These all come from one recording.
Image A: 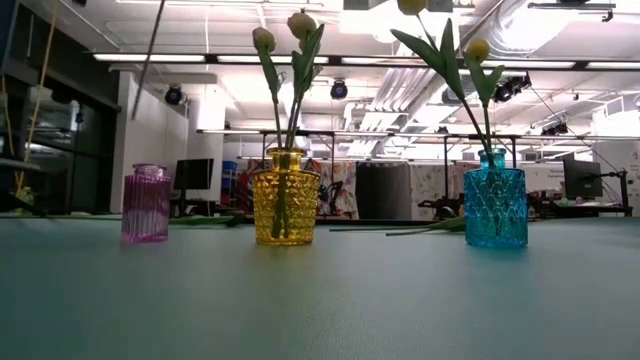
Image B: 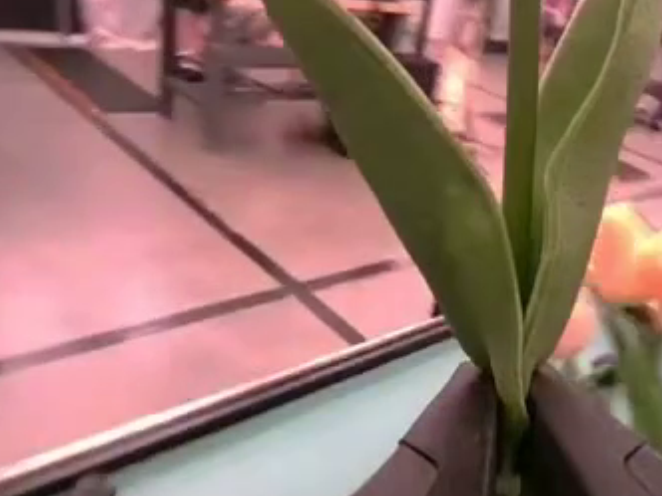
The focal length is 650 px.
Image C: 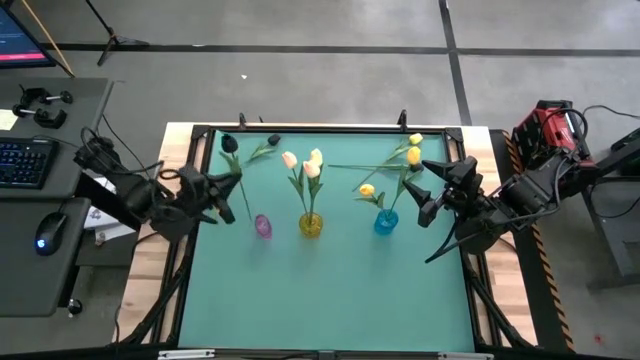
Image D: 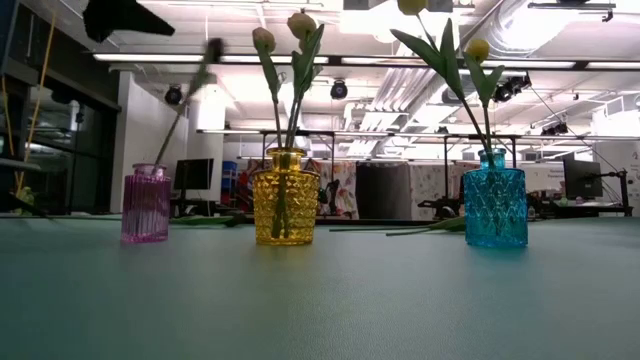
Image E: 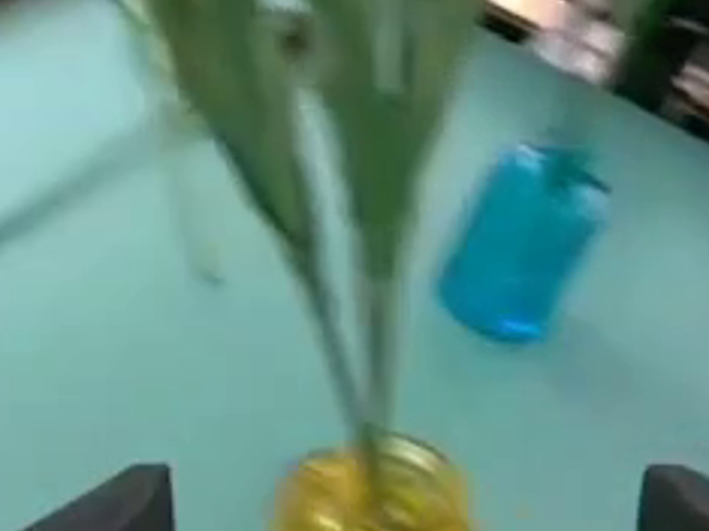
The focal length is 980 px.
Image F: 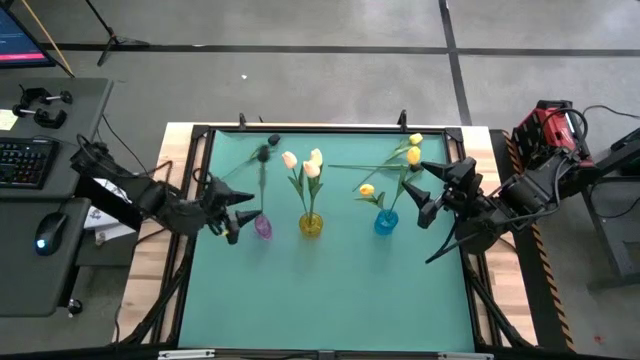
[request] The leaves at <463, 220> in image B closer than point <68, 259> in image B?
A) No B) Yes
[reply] B
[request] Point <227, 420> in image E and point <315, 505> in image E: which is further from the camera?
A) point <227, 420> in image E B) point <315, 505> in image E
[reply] A
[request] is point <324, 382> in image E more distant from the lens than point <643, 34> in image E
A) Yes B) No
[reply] B
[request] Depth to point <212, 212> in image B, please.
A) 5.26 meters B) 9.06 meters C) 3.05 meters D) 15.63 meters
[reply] C
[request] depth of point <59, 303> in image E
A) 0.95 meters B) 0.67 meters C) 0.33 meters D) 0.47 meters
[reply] D
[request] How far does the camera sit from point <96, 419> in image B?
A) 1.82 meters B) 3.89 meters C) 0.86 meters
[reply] A
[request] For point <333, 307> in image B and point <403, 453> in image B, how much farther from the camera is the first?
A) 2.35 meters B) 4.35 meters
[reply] A
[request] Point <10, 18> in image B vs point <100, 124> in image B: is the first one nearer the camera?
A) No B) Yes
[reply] A
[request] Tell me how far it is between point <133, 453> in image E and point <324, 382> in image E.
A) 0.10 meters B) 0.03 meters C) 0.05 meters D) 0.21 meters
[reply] A
